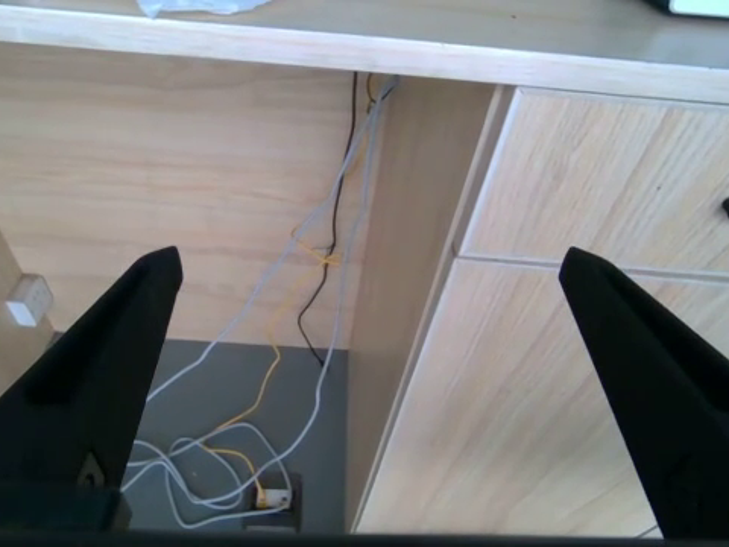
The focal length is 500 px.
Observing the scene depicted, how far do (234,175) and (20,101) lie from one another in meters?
0.37

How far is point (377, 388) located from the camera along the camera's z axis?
25.50 inches

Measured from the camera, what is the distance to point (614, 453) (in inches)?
21.81

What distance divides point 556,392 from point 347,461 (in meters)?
0.76

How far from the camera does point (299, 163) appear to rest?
0.92 m

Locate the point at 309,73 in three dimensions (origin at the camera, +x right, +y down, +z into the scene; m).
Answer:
(-0.086, -0.312, 0.810)

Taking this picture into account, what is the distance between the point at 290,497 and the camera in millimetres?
1066

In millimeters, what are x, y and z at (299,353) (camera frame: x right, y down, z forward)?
(-160, 203, 1285)

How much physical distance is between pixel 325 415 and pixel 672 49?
1049 millimetres

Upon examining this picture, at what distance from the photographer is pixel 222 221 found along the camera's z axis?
1017 millimetres

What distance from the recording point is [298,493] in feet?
3.53

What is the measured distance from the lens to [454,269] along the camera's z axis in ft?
1.13

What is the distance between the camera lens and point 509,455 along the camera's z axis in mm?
564

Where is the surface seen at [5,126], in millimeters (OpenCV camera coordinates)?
(-625, -255, 875)

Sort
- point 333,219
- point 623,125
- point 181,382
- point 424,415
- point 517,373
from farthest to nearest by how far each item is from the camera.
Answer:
point 181,382 → point 333,219 → point 424,415 → point 517,373 → point 623,125

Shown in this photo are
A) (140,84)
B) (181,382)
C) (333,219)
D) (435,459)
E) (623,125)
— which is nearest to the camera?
(623,125)

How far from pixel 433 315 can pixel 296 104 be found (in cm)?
57.1

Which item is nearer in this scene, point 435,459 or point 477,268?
point 477,268

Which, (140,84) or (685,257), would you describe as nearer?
(685,257)

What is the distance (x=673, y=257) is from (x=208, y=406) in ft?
3.48

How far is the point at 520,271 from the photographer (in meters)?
0.34

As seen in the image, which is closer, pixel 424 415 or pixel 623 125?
pixel 623 125

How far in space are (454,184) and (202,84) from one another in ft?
2.07
